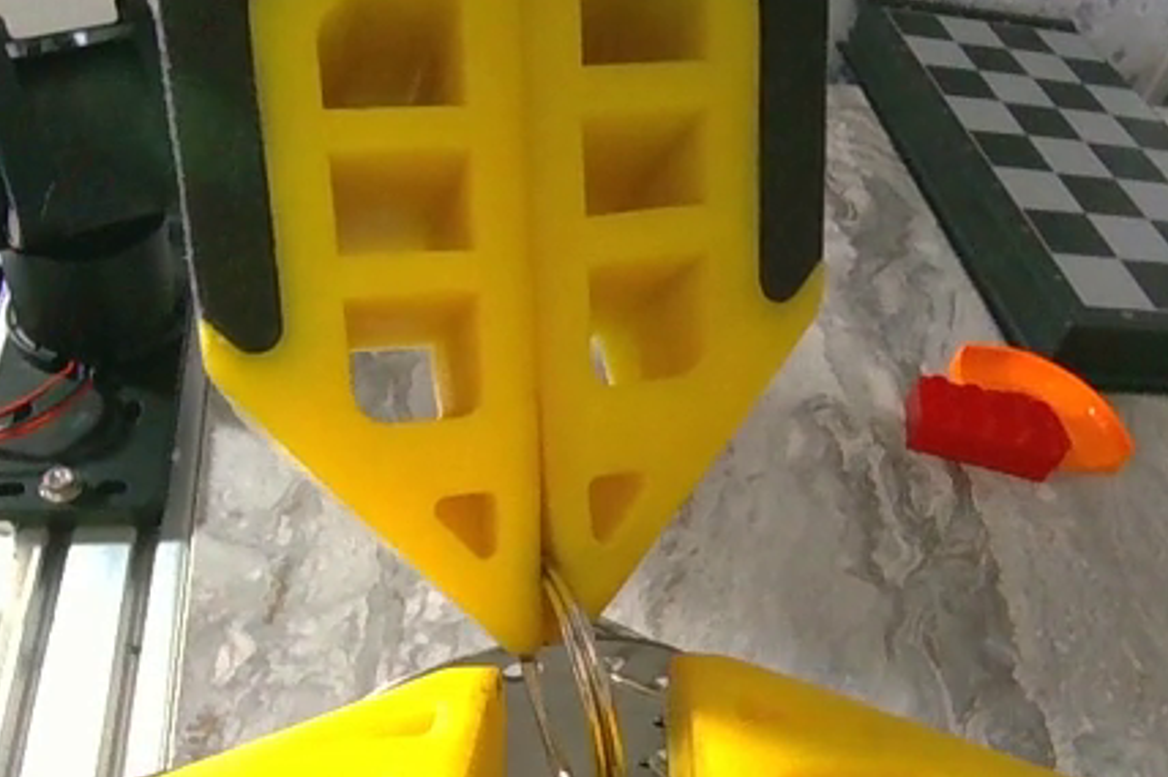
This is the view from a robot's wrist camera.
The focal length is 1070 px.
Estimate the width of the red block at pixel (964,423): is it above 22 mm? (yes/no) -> yes
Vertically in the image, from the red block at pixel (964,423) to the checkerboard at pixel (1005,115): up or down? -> up
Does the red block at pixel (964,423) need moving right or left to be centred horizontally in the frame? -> left
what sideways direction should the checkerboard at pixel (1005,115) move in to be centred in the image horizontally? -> left
